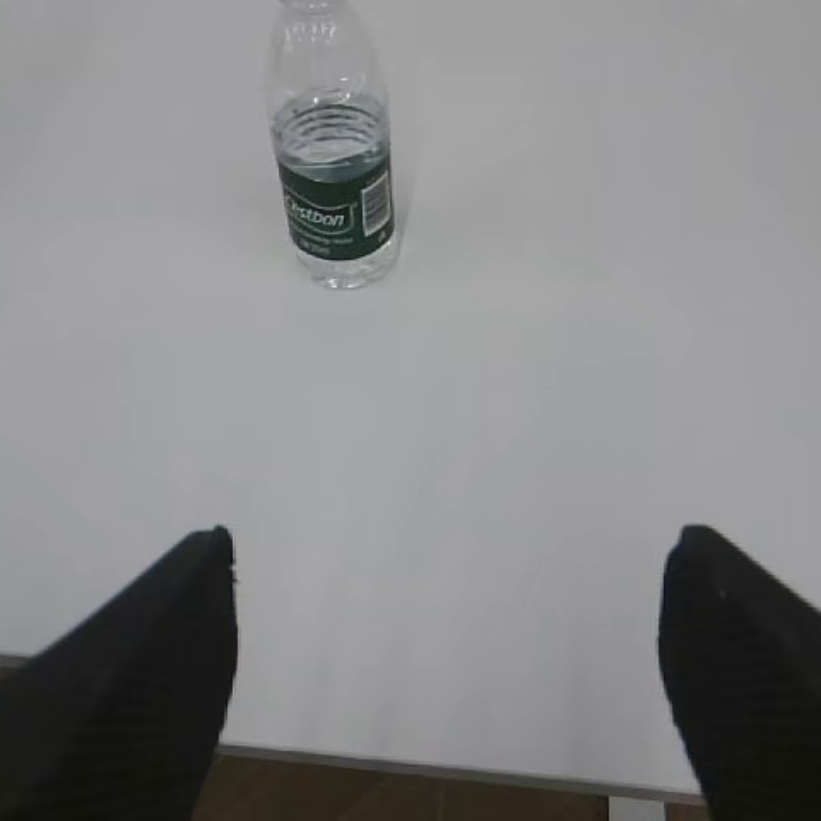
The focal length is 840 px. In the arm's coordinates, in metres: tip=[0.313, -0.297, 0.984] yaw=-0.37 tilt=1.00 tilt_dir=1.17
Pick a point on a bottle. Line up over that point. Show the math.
Bottle: at (330, 154)
Where the gripper would land: (406, 783)
Offset right in the image ~ -0.039 m
Offset up in the image ~ 0.259 m
Image right, in the arm's axes = (cos(yaw), sin(yaw)) = (cos(-0.37), sin(-0.37)) = (0.932, -0.362)
Image up, in the arm's axes = (-sin(yaw), cos(yaw)) = (0.362, 0.932)
Move = offset right * image right + offset up * image up = -0.039 * (0.932, -0.362) + 0.259 * (0.362, 0.932) = (0.057, 0.256) m
New position = tip + move = (0.313, -0.297) + (0.057, 0.256) = (0.370, -0.041) m
Length of the move = sqrt(0.057**2 + 0.256**2) = 0.262 m
Lined up already (within 0.02 m)? 0.262 >= 0.02, so no
